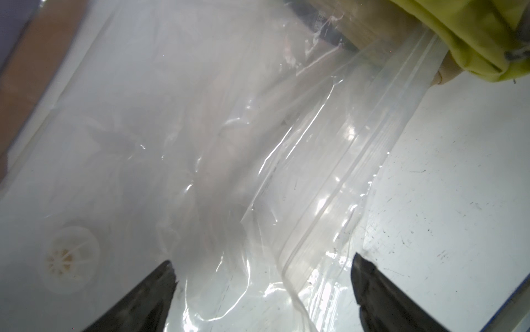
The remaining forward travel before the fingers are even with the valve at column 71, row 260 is 55 millimetres.
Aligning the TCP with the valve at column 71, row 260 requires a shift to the left.
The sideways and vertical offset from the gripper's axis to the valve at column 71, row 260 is 182 millimetres to the left and 69 millimetres down.
